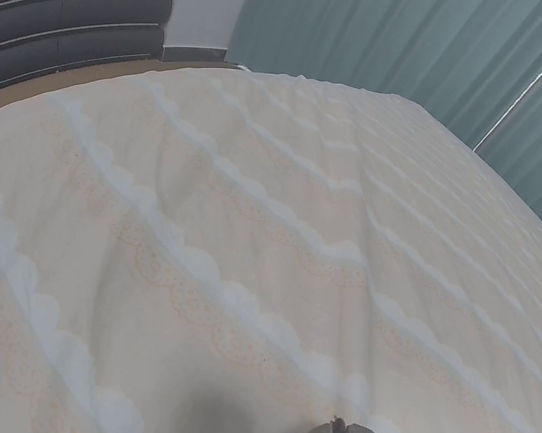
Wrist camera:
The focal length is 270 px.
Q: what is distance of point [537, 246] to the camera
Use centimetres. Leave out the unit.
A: 44.3
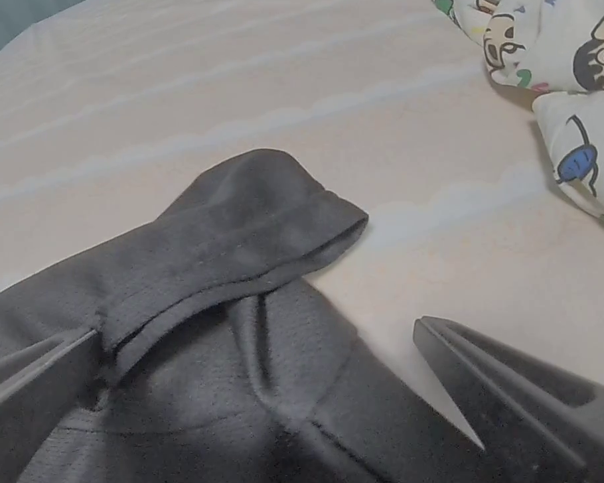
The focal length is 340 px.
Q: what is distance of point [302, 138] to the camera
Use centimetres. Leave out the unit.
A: 15.2
